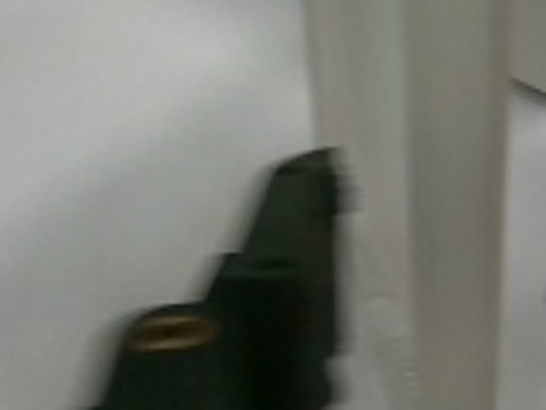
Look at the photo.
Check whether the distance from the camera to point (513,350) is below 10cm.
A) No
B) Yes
A) No
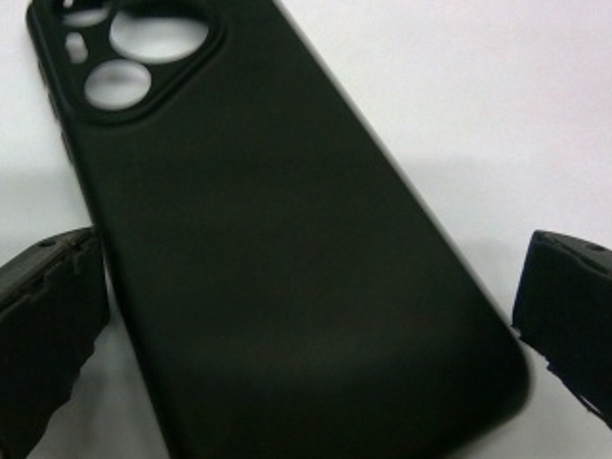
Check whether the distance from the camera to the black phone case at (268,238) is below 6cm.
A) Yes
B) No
B) No
